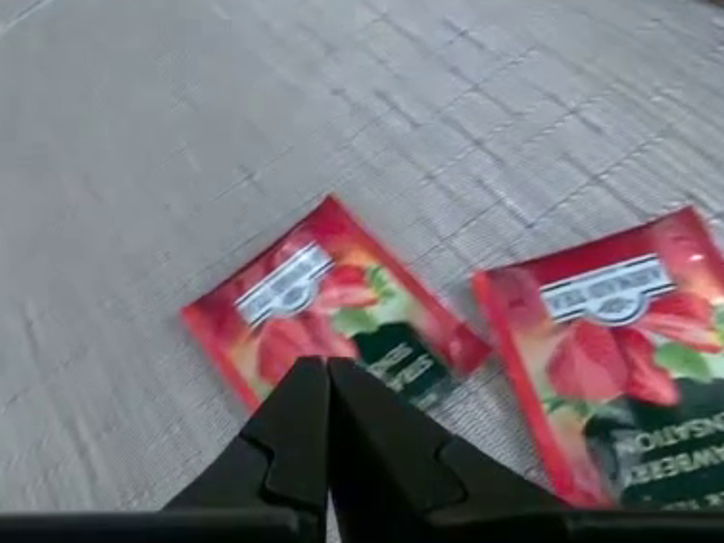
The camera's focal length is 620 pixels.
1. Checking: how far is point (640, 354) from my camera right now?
About 6.9 in.
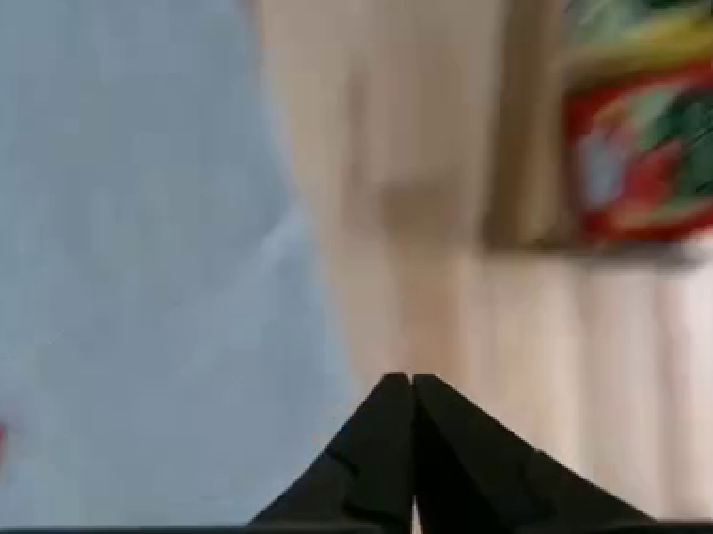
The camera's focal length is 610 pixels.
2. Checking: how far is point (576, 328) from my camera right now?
About 12.3 in.
